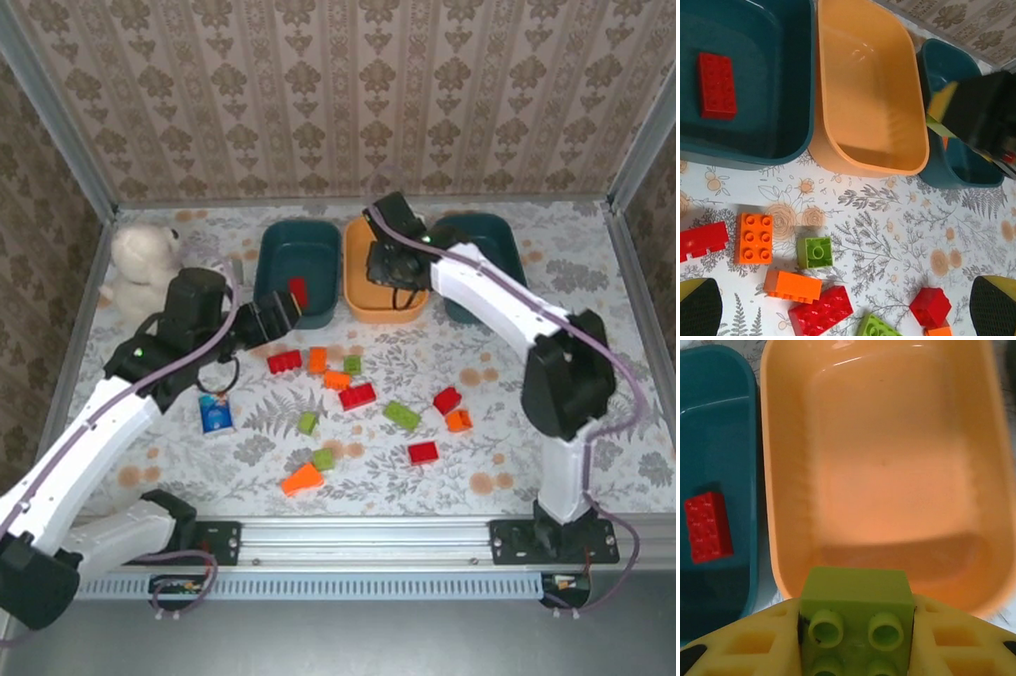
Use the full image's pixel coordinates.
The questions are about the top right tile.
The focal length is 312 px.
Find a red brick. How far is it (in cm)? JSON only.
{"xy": [717, 84], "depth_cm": 31.2}
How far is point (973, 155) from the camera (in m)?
0.56
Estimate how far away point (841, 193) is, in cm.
39.4
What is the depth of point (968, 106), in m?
0.23
